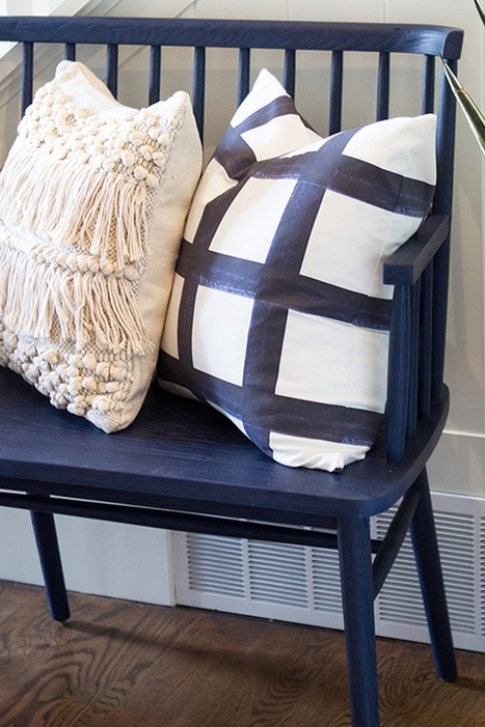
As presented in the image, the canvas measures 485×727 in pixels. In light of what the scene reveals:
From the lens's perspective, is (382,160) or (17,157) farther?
(17,157)

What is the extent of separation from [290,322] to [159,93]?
47 centimetres

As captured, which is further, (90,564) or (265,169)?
(90,564)

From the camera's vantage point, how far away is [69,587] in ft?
6.68

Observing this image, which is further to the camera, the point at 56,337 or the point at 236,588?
the point at 236,588

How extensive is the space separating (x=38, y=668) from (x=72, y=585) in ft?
0.72

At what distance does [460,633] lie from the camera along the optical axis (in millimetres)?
1835

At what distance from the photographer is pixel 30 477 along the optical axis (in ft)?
4.73

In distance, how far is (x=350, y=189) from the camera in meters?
1.37

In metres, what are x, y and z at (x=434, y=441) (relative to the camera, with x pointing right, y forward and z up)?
(0.23, 1.53, -0.09)

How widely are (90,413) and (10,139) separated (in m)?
0.59

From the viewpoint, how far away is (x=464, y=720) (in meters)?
1.69

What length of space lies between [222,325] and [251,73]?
0.46 metres

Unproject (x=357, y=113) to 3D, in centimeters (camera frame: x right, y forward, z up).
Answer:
(16, 170, 34)

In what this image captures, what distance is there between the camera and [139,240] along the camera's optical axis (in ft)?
4.88

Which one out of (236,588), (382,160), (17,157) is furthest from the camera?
(236,588)

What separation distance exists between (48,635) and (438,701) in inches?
23.0

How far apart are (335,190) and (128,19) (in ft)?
1.62

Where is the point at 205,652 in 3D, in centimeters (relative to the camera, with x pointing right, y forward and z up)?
(-5, 186, -42)

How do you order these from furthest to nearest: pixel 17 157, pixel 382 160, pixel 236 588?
1. pixel 236 588
2. pixel 17 157
3. pixel 382 160

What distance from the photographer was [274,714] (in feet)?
5.63

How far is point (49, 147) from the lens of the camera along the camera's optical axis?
1.56 m

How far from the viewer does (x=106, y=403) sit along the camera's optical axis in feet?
4.87
